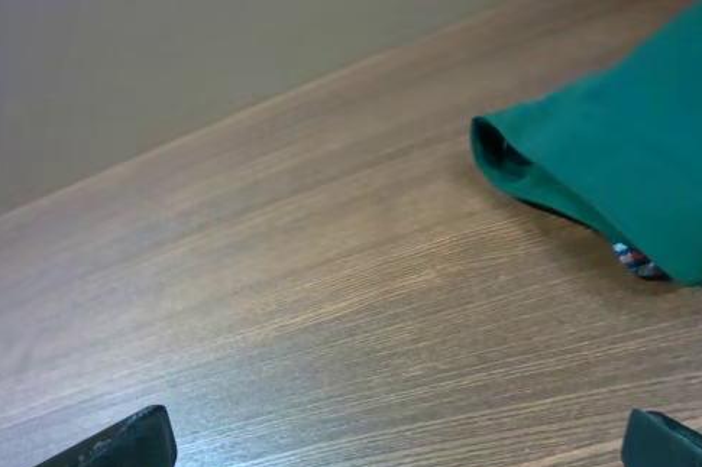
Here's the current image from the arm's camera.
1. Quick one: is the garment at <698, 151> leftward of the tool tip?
no
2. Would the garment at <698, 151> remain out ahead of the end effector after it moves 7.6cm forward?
yes
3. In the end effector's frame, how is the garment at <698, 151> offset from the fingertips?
right 13.8cm, up 2.5cm, forward 15.5cm
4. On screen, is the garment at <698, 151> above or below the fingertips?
above
